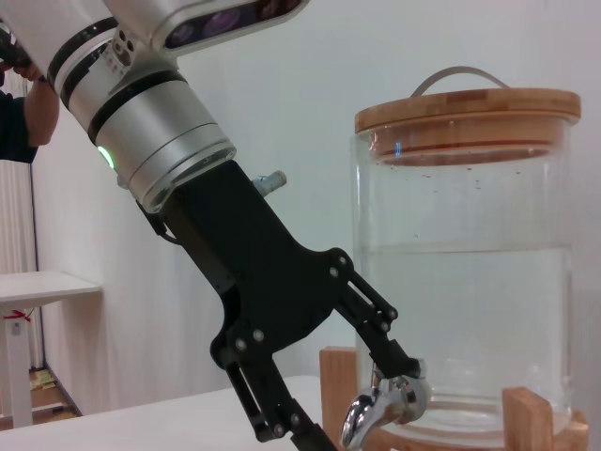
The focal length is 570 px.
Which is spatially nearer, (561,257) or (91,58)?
(91,58)

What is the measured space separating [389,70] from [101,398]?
1.498 metres

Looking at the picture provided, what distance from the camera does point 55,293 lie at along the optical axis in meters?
1.639

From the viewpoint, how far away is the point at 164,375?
51.43 inches

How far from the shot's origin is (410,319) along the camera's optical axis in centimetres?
36.3

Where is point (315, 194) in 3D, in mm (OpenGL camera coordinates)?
(13, 50, -807)

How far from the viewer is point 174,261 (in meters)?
1.222

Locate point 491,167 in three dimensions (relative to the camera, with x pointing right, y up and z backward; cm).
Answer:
(10.8, 3.6, -33.6)

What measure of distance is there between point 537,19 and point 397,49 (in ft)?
0.587

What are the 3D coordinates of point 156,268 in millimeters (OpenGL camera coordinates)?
(-346, -90, -1308)

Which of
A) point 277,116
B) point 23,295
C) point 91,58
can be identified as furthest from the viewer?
point 23,295

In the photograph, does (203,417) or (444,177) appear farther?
(203,417)

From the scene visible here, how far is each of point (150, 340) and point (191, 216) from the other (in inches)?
46.28

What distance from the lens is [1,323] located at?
1700mm

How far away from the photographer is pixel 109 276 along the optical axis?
63.60 inches

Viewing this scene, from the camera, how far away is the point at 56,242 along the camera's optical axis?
2145mm

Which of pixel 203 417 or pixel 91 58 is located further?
pixel 203 417

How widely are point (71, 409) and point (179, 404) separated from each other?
160.2cm

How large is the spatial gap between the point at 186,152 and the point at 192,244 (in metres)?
0.045

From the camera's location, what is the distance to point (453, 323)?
354mm

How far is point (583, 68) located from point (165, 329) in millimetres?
1039

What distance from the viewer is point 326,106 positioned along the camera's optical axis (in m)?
0.777

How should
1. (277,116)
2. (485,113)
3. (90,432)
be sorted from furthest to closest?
(277,116)
(90,432)
(485,113)
